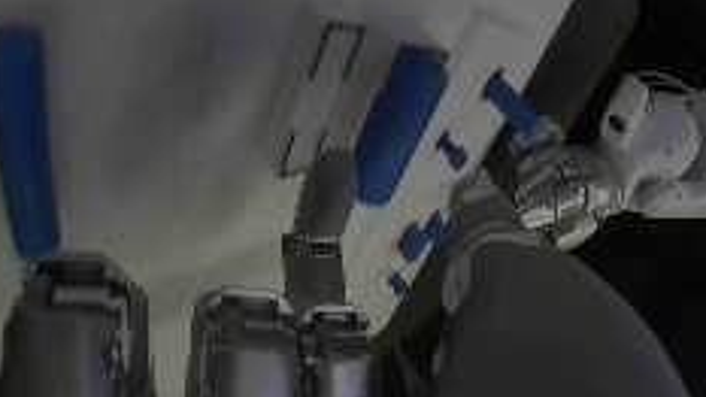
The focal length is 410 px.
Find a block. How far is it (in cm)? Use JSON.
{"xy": [398, 122], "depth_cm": 16.4}
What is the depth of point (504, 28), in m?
0.232
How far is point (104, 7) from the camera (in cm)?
7.9
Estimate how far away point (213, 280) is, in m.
0.183
